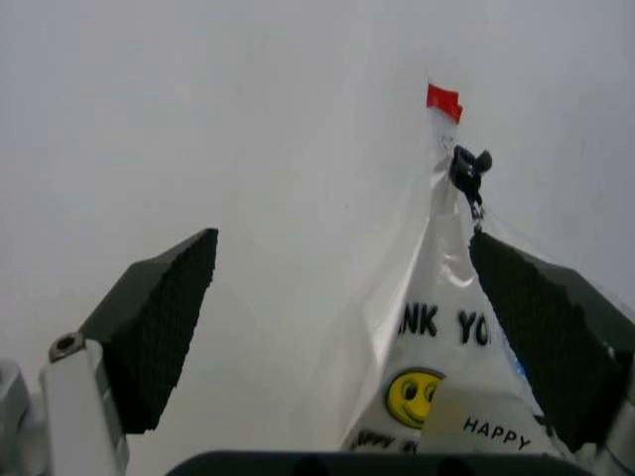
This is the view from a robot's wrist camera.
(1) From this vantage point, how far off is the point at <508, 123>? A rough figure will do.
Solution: approximately 486 mm
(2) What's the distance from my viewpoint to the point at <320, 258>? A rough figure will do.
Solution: approximately 434 mm
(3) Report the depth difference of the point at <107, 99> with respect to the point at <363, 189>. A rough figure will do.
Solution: approximately -80 mm
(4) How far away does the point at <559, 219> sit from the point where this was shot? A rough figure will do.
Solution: approximately 524 mm
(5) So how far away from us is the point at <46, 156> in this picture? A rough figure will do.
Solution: approximately 350 mm
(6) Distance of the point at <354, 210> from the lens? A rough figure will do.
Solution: approximately 440 mm
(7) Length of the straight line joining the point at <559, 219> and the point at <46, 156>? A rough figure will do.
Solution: approximately 721 mm
